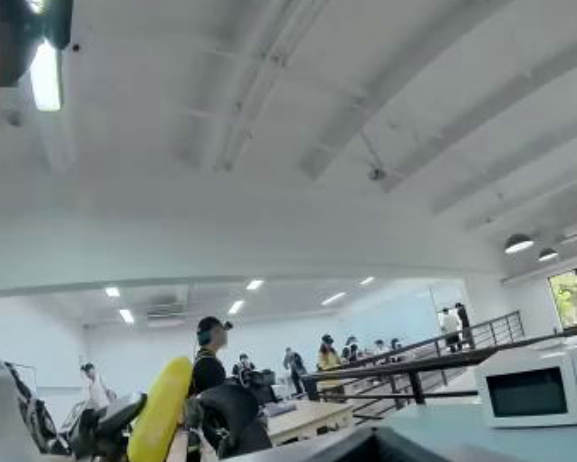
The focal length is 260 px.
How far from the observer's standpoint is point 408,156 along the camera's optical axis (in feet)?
11.885

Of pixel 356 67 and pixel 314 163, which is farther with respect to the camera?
pixel 314 163

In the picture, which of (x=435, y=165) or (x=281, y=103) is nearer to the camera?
(x=281, y=103)

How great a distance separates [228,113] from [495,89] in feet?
9.775

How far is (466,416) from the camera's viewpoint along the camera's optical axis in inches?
28.58

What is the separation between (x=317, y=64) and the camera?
7.529 ft

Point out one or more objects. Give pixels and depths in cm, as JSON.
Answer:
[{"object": "corn cob", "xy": [160, 413], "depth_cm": 30.0}]

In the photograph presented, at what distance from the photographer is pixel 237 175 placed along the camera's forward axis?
3287 mm

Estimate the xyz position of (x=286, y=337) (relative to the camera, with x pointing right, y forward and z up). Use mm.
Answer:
(-153, 6707, -2824)

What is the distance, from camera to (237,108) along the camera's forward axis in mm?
2411

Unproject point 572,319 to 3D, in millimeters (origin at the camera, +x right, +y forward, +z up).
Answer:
(7604, 3967, -2056)

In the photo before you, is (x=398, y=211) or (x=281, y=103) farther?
(x=398, y=211)

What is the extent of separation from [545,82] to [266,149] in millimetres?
3438

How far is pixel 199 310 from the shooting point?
6.787 m

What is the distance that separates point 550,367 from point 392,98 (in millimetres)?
2695

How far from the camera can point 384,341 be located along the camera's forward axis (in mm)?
5691

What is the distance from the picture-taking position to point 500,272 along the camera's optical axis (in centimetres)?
508.4

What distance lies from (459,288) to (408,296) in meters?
1.273
